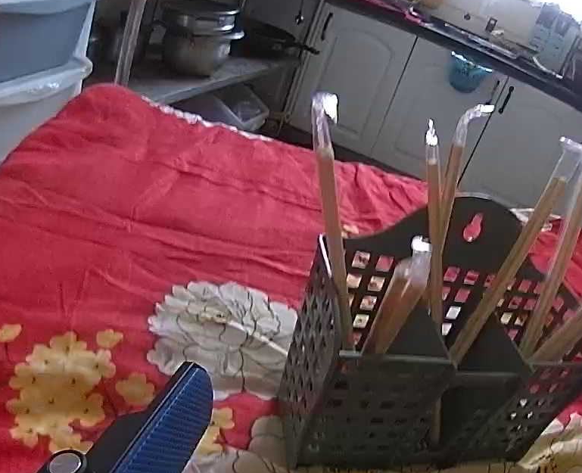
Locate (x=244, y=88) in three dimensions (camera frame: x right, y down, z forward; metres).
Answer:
(-0.188, -0.538, 1.665)

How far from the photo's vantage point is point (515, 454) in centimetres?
27.4

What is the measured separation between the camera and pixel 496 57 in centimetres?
166.2

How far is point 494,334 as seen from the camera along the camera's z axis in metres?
0.248

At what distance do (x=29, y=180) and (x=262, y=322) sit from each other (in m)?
0.266

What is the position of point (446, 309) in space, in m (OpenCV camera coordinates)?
(0.097, 0.047, 0.280)

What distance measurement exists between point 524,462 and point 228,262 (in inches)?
10.99

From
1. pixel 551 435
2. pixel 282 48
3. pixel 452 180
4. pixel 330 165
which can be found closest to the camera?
pixel 330 165

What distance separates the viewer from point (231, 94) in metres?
1.596

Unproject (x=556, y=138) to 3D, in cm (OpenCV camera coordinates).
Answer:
(109.0, -42.1, 169.2)

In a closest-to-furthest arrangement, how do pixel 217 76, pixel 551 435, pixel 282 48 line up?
pixel 551 435 < pixel 217 76 < pixel 282 48

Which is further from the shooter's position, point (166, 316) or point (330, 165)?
point (166, 316)

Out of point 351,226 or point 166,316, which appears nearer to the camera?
point 166,316

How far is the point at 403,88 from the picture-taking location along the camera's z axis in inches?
72.93

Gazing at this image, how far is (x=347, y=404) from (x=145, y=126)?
1.464ft

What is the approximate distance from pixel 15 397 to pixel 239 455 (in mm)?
140

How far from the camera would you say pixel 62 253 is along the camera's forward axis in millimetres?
338

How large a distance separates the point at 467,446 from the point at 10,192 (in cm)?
42.4

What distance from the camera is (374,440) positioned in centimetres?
24.0

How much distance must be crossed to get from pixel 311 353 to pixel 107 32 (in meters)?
1.201

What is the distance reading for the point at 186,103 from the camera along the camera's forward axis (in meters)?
1.451

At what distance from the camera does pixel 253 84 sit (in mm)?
1919

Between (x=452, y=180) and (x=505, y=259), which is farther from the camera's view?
(x=505, y=259)
